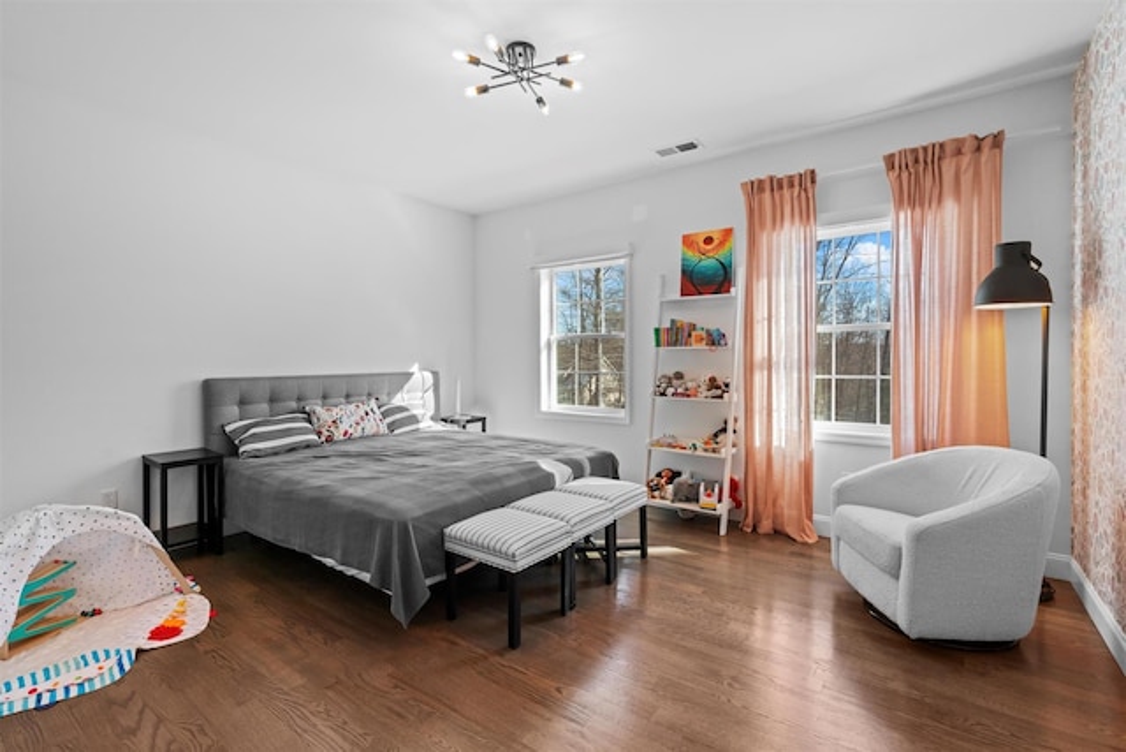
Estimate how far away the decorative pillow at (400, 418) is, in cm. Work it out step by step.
Opposite edges: (381, 417), (421, 417)
Actual size ≈ 32.2 cm
Size in the image = 421 − 381 = 40 px
Focal length ≈ 550 px
Depth = focal length × actual size / size in the image = 550 × 32.2 / 40 = 442.8 cm
